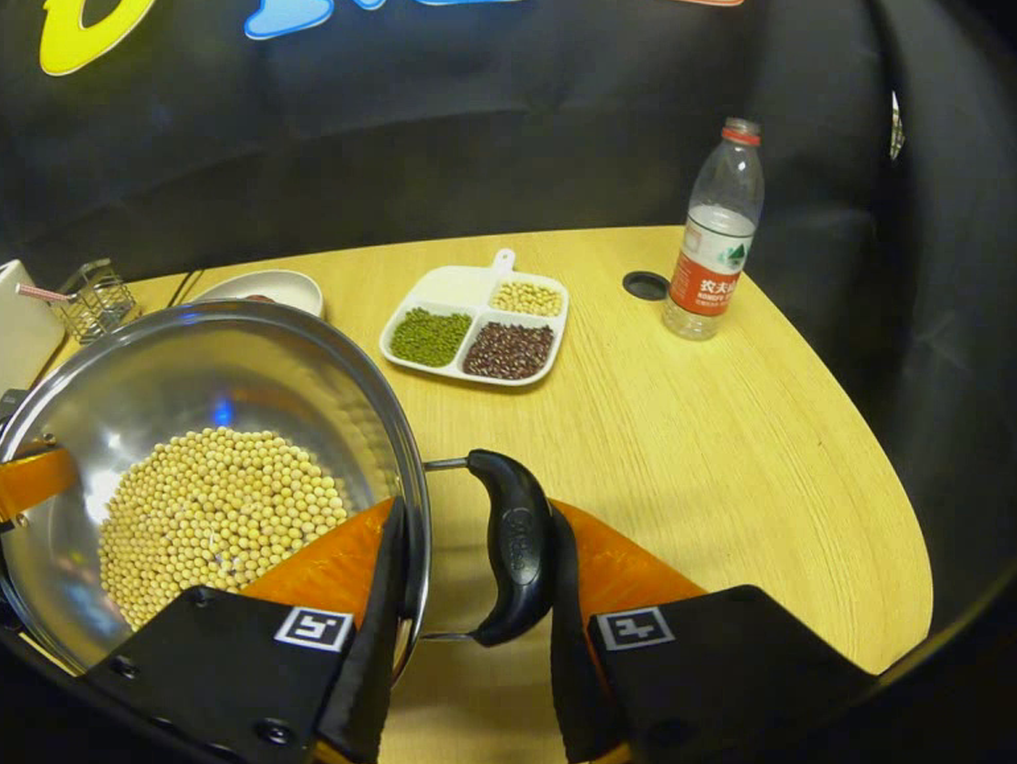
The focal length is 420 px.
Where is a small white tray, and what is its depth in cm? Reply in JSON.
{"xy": [453, 291], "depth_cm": 44.4}
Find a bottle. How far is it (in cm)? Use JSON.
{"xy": [724, 212], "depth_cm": 29.0}
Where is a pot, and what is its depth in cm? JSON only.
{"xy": [237, 364], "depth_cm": 22.0}
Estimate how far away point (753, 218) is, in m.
0.287
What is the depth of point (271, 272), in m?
0.480
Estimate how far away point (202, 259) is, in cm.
59.1
